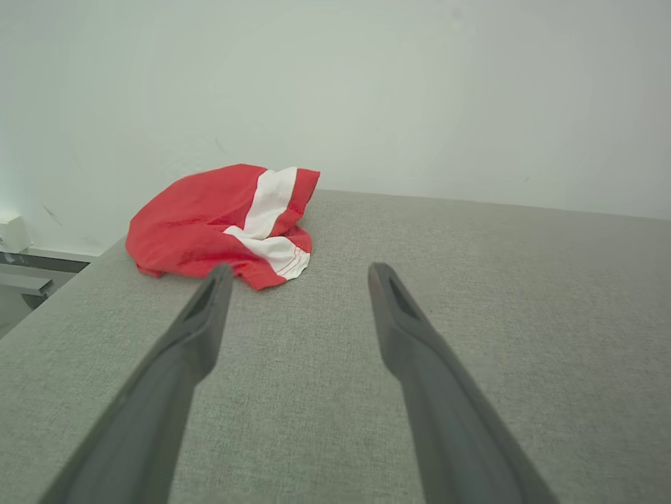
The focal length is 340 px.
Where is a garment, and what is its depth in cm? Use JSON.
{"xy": [212, 231], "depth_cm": 29.7}
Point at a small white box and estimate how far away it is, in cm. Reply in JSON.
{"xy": [3, 224], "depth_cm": 80.6}
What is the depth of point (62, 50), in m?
0.626
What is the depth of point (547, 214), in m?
0.433
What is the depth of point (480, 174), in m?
0.615
